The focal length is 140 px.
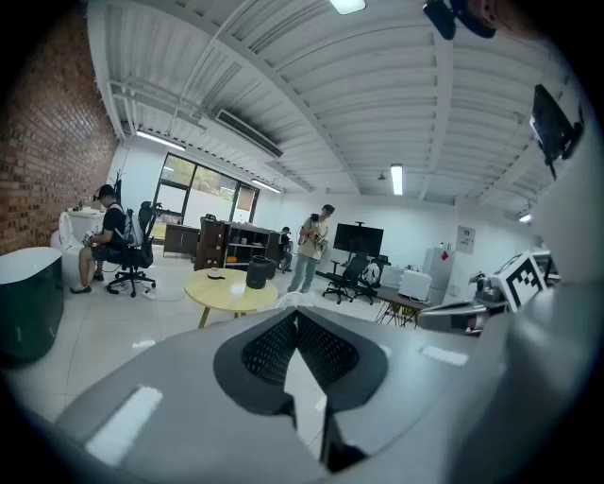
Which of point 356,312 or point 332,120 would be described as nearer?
point 332,120

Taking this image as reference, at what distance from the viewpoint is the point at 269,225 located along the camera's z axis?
579.8cm

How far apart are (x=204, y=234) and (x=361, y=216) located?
151.86 inches

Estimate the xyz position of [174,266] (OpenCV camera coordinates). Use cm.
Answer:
(-260.4, 51.4, 232.5)

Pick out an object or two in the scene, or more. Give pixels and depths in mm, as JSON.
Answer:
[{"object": "teapot", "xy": [257, 272], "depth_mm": 872}]

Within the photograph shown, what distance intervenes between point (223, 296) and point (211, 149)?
4.404 metres

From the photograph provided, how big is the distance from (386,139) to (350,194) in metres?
2.419

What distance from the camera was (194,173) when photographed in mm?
3605

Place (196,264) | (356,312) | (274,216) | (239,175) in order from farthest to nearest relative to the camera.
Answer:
(274,216), (239,175), (356,312), (196,264)

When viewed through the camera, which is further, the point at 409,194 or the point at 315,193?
the point at 315,193

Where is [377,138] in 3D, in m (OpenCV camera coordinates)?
(1.244, -1.691, 1.889)

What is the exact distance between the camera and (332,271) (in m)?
4.187

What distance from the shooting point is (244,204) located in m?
5.311

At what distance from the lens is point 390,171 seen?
2664 mm

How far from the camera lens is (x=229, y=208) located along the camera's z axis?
484.5 centimetres

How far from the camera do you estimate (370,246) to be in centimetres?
331.2

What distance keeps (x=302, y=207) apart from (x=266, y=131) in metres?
3.004

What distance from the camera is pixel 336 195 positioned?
4.487 metres
